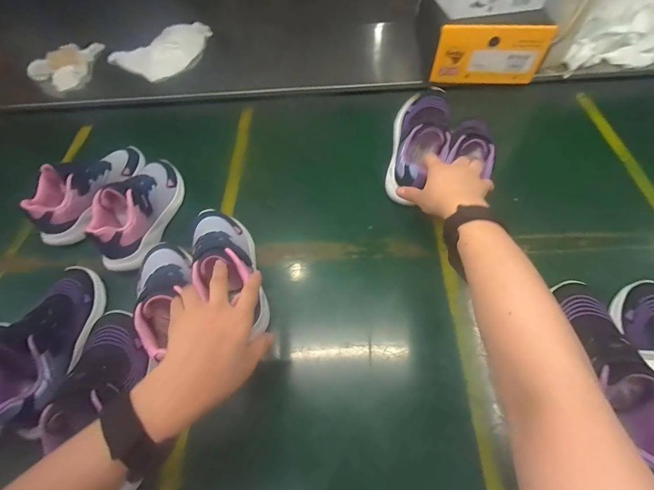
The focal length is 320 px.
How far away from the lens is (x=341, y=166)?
0.773 meters

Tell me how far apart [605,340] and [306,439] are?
344 millimetres

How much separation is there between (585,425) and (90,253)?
646mm

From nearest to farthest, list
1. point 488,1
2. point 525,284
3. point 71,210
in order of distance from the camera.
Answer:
point 525,284 < point 71,210 < point 488,1

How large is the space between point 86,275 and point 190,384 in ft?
1.101

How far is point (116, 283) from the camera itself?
1.605ft

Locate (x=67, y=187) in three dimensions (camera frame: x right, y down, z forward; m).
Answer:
(-0.397, -0.089, 0.494)

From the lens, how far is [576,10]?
57.9cm

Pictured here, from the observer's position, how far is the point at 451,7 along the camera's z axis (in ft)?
1.888

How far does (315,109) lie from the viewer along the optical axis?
2.391 ft

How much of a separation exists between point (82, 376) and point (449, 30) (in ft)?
2.462

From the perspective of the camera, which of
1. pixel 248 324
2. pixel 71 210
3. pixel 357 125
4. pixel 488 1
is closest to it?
pixel 248 324

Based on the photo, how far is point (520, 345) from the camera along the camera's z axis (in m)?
0.226

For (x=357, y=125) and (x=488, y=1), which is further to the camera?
(x=357, y=125)

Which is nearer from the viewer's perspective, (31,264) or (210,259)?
(210,259)

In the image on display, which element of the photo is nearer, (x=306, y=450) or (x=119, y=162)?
(x=306, y=450)

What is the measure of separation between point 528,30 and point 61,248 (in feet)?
2.907

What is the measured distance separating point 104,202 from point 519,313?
543 mm

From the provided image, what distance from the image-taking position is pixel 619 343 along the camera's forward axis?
1.107 ft

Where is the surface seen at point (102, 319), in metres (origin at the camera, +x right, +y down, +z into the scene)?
(-0.299, 0.098, 0.435)

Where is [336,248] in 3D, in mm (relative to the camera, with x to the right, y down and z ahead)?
(15, 4, 502)

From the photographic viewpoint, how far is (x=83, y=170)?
522 mm

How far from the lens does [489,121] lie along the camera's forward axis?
0.763 metres
